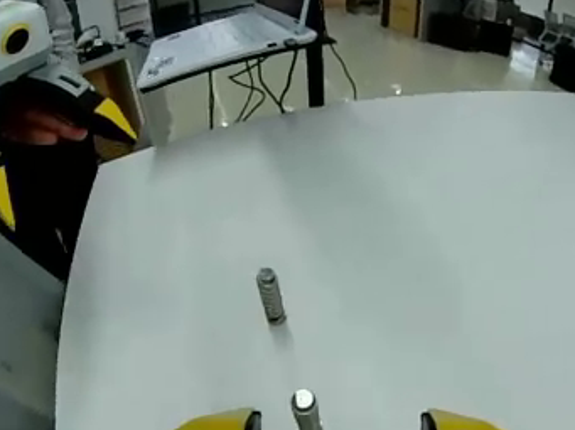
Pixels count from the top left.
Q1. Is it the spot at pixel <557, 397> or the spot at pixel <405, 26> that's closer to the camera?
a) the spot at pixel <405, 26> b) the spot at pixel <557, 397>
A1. b

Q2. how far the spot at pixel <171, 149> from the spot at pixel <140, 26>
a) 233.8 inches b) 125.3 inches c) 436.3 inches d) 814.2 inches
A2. a

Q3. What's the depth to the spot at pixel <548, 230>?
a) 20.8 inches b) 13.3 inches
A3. b

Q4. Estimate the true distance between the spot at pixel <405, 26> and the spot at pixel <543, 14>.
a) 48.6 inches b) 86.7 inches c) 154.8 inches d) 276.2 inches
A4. b

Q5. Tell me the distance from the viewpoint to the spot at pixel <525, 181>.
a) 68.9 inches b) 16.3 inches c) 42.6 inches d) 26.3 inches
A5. b

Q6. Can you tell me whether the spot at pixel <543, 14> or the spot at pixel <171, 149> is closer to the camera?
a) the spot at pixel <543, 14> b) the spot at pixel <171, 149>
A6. b

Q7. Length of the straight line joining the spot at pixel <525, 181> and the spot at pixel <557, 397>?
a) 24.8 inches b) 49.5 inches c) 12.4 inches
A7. c

